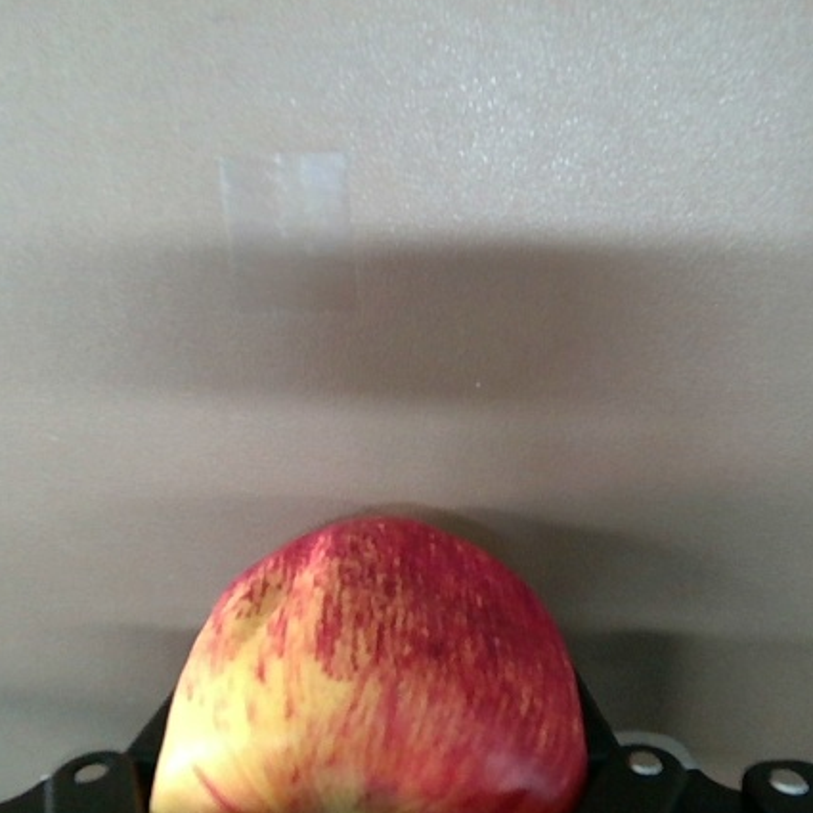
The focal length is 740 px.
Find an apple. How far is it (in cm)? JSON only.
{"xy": [377, 695], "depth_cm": 9.9}
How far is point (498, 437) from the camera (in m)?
0.144
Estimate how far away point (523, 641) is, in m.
0.115
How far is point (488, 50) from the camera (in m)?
0.128
